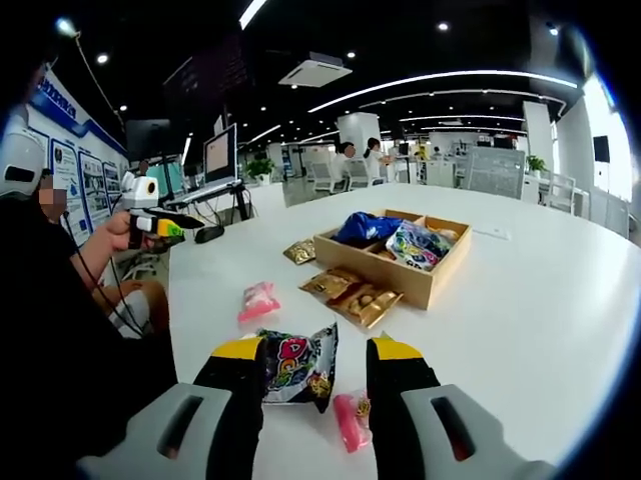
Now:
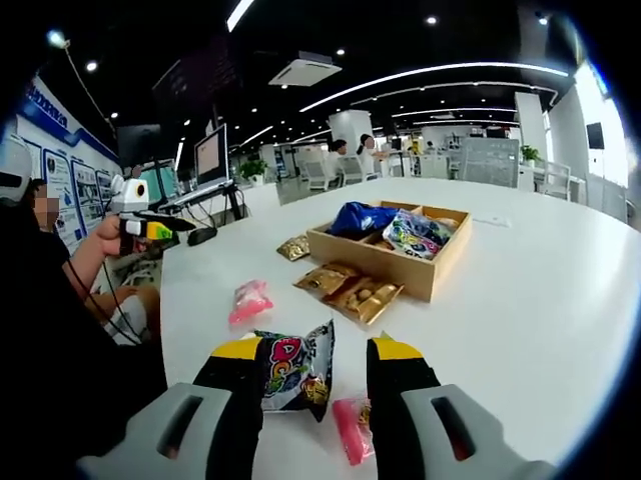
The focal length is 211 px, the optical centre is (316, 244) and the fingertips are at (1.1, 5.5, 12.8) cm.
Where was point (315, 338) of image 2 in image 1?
[320, 339]
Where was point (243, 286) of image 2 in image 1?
[252, 287]
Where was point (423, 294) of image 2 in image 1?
[420, 302]
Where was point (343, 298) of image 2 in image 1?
[345, 303]
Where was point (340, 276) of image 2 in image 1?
[343, 282]
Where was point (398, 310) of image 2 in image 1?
[397, 316]
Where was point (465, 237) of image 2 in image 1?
[464, 249]
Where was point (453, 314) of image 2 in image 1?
[448, 322]
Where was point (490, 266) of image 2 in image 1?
[486, 278]
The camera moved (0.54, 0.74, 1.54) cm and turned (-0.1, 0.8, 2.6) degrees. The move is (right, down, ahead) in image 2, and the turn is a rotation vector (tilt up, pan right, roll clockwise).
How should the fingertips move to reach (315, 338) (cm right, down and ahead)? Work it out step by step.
In image 1: (320, 339)
Lens distortion: small
With the camera's turn undone = (320, 339) rotated by (0.1, -0.8, -2.6) degrees = (321, 338)
Shift in x = 321 - 315 = 6 px, too small to triangulate
Estimated depth ≈ 14.8 cm
Right of the camera ≈ -0.1 cm
Down from the camera ≈ 7.2 cm
Offset = (right, down, depth) - fingertips = (-0.1, 7.2, 14.8) - (1.1, 5.5, 12.8) = (-1.2, 1.7, 2.0) cm
Between the fingers? no
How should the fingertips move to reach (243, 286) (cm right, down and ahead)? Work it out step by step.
In image 1: (252, 287)
Lens distortion: small
With the camera's turn undone = (252, 287) rotated by (0.1, -0.8, -2.6) degrees = (251, 290)
Shift in x = 251 - 243 = 8 px, too small to triangulate
Estimated depth ≈ 24.4 cm
Right of the camera ≈ -8.9 cm
Down from the camera ≈ 5.2 cm
Offset = (right, down, depth) - fingertips = (-8.9, 5.2, 24.4) - (1.1, 5.5, 12.8) = (-10.0, -0.3, 11.6) cm
Between the fingers? no
